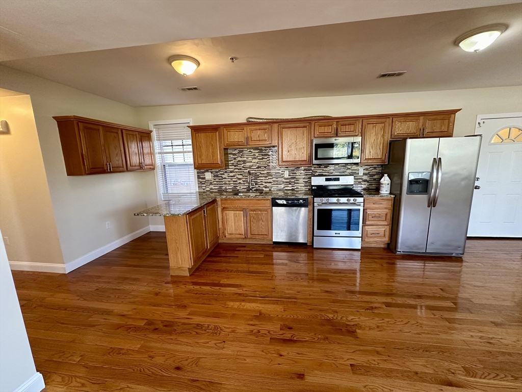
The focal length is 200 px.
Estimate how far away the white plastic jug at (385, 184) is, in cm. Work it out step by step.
Opposite edges: (385, 173), (384, 194)
Physical span ≈ 34.6 cm
Span in pixels = √((385 − 384)² + (194 − 173)²) = 21 px
Distance = focal length × physical span / span in pixels = 200 × 34.6 / 21 = 329.5 cm
